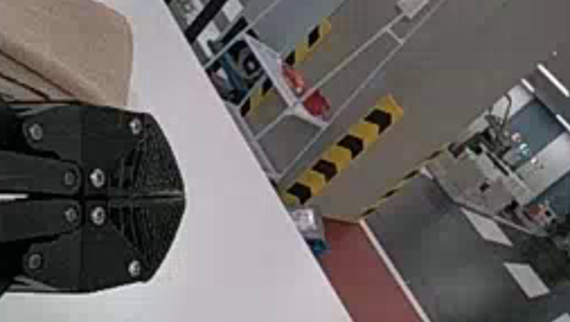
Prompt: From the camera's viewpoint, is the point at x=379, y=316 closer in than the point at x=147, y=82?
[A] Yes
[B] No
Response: B

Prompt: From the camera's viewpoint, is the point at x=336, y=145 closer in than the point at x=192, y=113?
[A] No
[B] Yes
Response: A

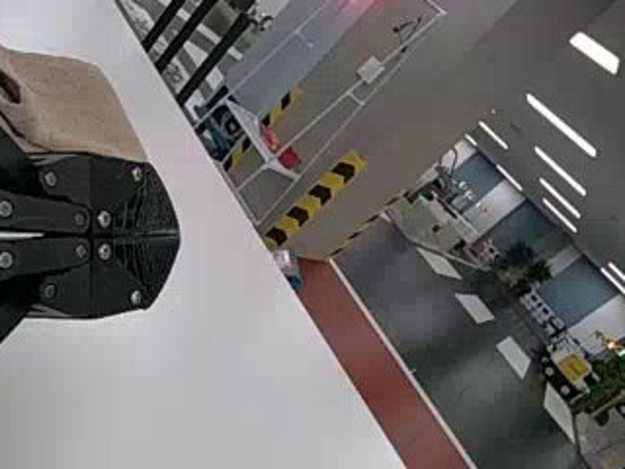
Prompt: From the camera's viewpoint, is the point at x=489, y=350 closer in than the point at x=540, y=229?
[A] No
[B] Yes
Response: B

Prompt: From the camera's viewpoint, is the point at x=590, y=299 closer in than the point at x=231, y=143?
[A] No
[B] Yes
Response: A

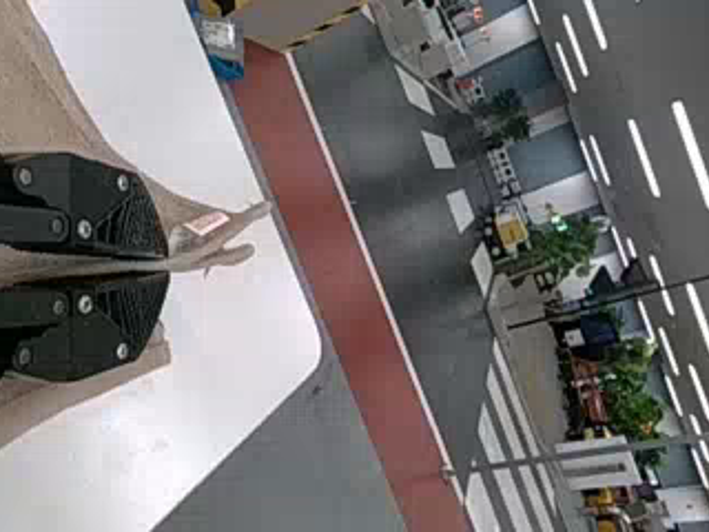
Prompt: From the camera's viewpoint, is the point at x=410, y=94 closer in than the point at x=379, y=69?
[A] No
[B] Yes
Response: A

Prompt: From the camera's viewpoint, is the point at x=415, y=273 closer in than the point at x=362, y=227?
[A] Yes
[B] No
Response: B

